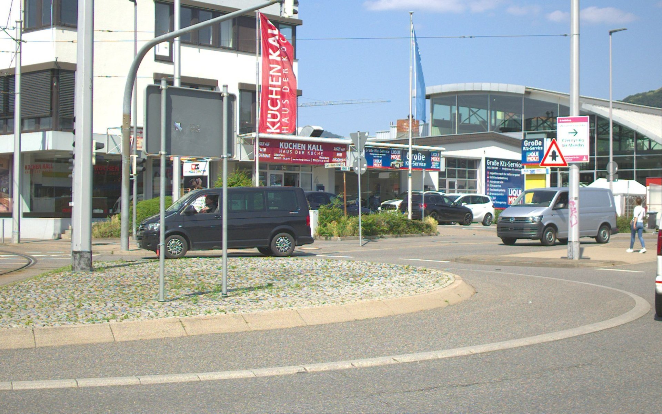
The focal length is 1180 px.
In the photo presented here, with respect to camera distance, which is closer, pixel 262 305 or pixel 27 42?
pixel 262 305

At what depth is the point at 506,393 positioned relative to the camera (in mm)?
9180

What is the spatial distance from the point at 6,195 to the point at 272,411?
45.7 meters

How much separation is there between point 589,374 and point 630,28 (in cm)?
4532

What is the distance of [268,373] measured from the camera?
9.87m

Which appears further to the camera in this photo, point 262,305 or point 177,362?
point 262,305

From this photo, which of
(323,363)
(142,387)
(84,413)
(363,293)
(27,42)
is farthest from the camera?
(27,42)

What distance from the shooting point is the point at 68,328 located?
38.5 ft

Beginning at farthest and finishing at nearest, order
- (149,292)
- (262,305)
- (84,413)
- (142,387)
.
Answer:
(149,292) > (262,305) > (142,387) > (84,413)

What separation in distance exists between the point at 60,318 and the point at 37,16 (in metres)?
39.8

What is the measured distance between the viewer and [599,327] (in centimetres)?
1342

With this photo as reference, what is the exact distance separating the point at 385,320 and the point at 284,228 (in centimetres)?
1887

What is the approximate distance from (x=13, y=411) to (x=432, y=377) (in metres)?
3.47

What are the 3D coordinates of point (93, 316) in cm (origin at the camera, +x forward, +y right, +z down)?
(1297, -258, 124)

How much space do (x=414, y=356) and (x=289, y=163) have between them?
4754 cm

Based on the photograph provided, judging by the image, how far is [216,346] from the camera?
1158cm

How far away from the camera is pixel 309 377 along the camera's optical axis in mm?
9944

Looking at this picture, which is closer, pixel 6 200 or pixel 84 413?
pixel 84 413

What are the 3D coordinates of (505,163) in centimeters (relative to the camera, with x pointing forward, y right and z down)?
(6987, 1047, -229)

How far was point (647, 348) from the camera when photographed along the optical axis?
11.9 metres

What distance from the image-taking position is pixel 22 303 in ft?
48.9

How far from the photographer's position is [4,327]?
1194 centimetres

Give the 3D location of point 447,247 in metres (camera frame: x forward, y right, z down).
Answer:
(37.08, 3.73, 1.39)
